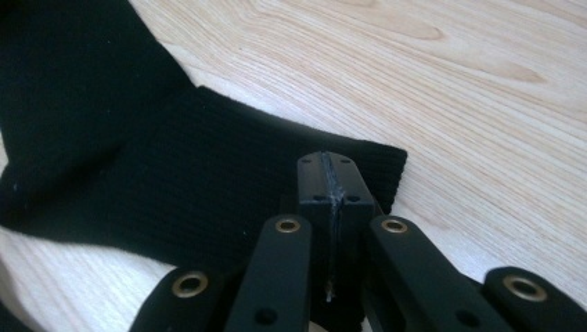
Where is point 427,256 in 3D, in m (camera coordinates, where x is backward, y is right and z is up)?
(-0.061, 0.027, -0.019)

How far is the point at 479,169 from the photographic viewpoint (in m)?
0.12

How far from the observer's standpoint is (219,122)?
0.11 m

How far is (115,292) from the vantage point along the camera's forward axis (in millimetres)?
102

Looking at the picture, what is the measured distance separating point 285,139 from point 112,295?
3.14 inches

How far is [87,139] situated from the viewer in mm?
105

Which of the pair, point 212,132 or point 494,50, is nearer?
point 212,132

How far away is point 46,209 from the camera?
0.09 m

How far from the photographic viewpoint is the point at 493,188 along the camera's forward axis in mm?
117

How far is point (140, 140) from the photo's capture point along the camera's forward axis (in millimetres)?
106

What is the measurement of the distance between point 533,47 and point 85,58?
0.22 metres

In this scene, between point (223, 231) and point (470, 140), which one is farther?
point (470, 140)

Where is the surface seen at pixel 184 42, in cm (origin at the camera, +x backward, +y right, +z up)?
(-16.1, -5.8, 6.6)

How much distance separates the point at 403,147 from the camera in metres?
0.13

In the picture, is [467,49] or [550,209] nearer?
[550,209]

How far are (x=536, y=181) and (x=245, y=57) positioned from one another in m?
0.14

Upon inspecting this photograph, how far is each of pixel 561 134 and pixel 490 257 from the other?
0.07 metres

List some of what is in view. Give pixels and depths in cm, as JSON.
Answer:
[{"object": "cuff", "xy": [140, 172], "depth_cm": 9.7}]
